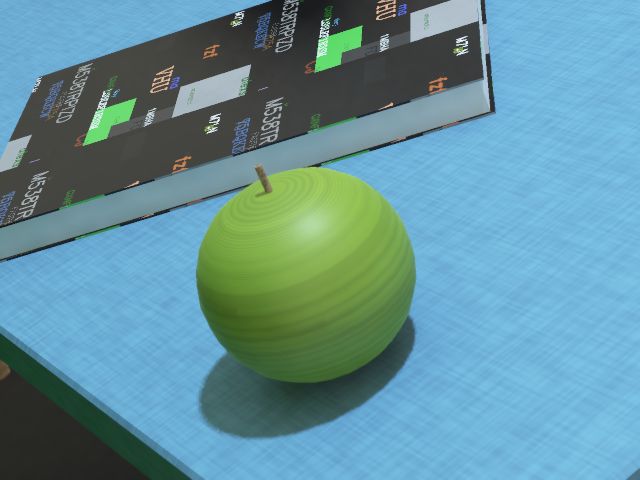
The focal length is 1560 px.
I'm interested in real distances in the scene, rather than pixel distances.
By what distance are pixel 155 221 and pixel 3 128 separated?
194mm

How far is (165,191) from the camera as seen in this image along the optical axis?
0.68 metres

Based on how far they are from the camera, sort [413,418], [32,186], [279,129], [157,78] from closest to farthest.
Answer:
[413,418] → [279,129] → [32,186] → [157,78]

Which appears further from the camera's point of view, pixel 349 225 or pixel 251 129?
pixel 251 129

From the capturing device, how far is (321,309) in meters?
0.49

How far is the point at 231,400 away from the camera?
1.770ft

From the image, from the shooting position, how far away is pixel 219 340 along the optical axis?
0.52 m

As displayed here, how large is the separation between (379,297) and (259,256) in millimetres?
40

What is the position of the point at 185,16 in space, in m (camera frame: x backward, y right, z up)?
(-0.879, -0.076, 0.126)

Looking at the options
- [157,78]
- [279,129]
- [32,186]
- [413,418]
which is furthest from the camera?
[157,78]

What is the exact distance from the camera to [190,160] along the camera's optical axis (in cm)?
67.3

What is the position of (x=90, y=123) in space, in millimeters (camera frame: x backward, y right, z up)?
(-750, -110, 56)

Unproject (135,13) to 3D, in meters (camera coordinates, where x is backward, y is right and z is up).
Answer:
(-0.914, -0.108, 0.133)

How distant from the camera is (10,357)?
66.0 cm

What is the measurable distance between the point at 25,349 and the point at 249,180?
0.395 ft

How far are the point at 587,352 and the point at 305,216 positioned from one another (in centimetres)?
9.8

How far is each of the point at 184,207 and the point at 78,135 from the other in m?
0.09

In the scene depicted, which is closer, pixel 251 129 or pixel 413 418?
pixel 413 418

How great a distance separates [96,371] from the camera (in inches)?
23.18

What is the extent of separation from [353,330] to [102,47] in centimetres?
43.6

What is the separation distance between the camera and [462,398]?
0.49 m

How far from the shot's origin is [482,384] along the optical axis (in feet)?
1.63

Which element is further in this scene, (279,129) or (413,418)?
(279,129)
